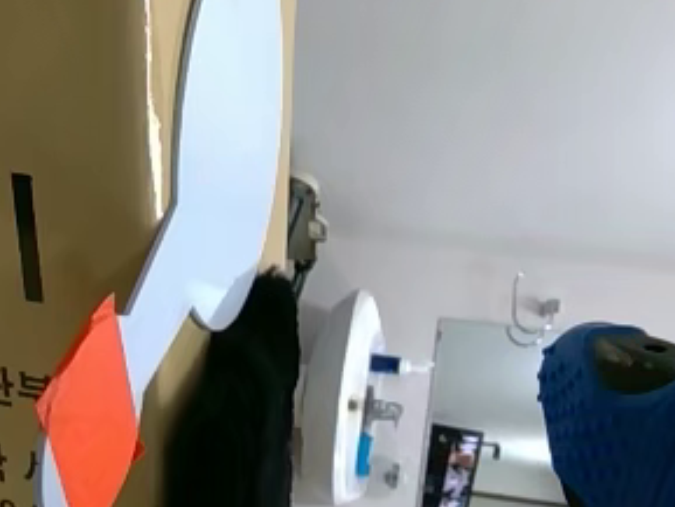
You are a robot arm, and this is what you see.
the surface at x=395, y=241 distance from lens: 2.66 m
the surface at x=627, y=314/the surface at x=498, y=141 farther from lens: the surface at x=627, y=314
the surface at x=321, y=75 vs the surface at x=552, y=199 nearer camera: the surface at x=321, y=75
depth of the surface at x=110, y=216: 0.13 m
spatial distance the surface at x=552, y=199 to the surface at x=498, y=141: 0.30 m
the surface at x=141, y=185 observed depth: 0.13 m
